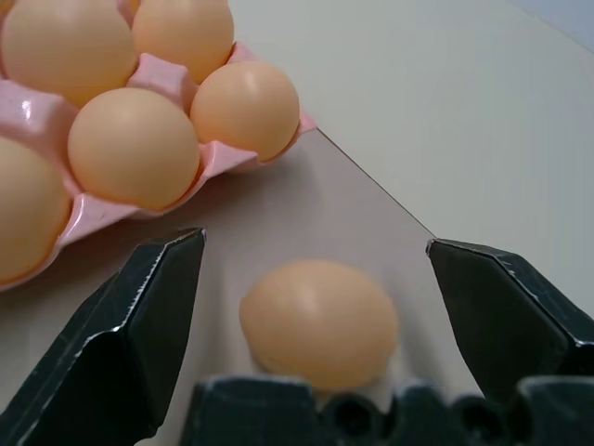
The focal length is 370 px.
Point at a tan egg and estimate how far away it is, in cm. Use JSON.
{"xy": [320, 322], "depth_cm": 9.1}
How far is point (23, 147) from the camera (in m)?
0.099
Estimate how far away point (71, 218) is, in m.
0.101
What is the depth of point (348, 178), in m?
0.167
